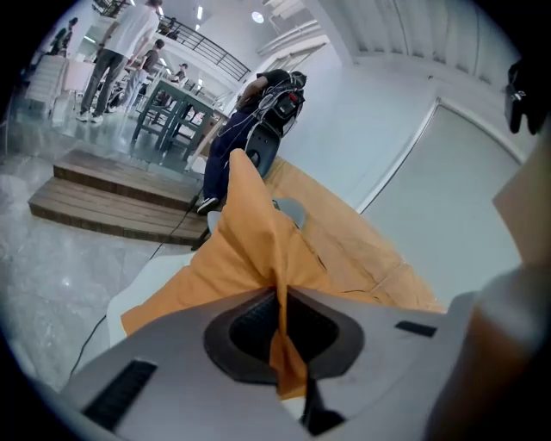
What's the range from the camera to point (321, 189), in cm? 91.3
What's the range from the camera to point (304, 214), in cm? 89.4
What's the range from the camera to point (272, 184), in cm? 120.1
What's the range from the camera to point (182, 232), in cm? 91.0
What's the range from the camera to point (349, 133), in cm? 86.4
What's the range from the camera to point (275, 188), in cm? 117.0
